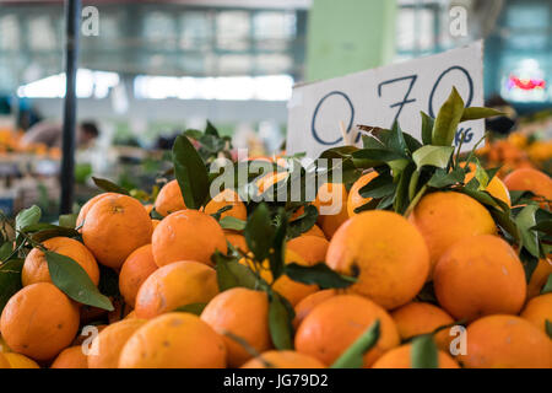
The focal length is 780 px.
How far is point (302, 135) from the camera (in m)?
1.048
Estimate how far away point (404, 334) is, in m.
0.591
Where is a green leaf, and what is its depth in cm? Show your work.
Location: (190, 173)
Edges: (180, 135), (199, 206)
Apparent size = sqrt((199 - 180)^2 + (206 - 135)^2) = 73 px
Real size ≈ 6.7 cm
Depth = focal length * real size / apparent size = 780 * 6.7 / 73 = 71.6 cm
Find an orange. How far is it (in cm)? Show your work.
Location: (174, 344)
Edges: (123, 346), (223, 343)
Apparent size = sqrt((223 - 123)^2 + (346 - 343)^2) = 100 px
Real size ≈ 7.1 cm
Depth = focal length * real size / apparent size = 780 * 7.1 / 100 = 55.4 cm
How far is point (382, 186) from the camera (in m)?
0.693
